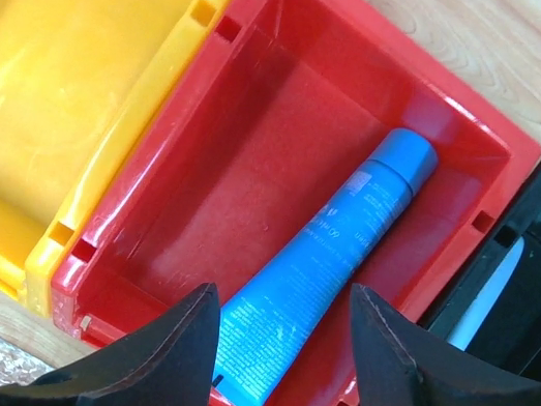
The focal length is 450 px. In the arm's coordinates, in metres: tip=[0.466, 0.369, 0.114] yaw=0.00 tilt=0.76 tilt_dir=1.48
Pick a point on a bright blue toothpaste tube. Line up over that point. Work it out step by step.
Bright blue toothpaste tube: pixel (275, 310)
Going straight down, the gripper lands at: (263, 268)
Offset right in the picture ≈ 0.005 m
Offset up in the picture ≈ -0.018 m
Picture right, in the arm's axes = (cos(yaw), sin(yaw)) = (cos(0.00), sin(0.00)) = (1.000, 0.000)
Picture up, in the arm's axes = (-sin(yaw), cos(yaw)) = (0.000, 1.000)
Move = offset right × picture right + offset up × picture up = 0.005 × (1.000, 0.000) + (-0.018) × (0.000, 1.000) = (0.005, -0.018) m
Target = tip + move = (0.466, 0.369) + (0.005, -0.018) = (0.471, 0.351) m
Length of the move = √(0.005² + (-0.018)²) = 0.019 m
Lined up before the move (within 0.02 m)? 0.019 < 0.02, so yes
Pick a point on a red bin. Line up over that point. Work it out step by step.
Red bin: pixel (309, 77)
Going straight down, the gripper lands at: (263, 268)
Offset right in the picture ≈ 0.025 m
Offset up in the picture ≈ 0.091 m
Picture right, in the arm's axes = (cos(yaw), sin(yaw)) = (cos(0.00), sin(0.00)) = (1.000, 0.000)
Picture up, in the arm's axes = (-sin(yaw), cos(yaw)) = (0.000, 1.000)
Move = offset right × picture right + offset up × picture up = 0.025 × (1.000, 0.000) + 0.091 × (0.000, 1.000) = (0.025, 0.091) m
Target = tip + move = (0.466, 0.369) + (0.025, 0.091) = (0.491, 0.460) m
Length of the move = √(0.025² + 0.091²) = 0.094 m
Lined up before the move (within 0.02 m)? 0.094 ≥ 0.02, so no
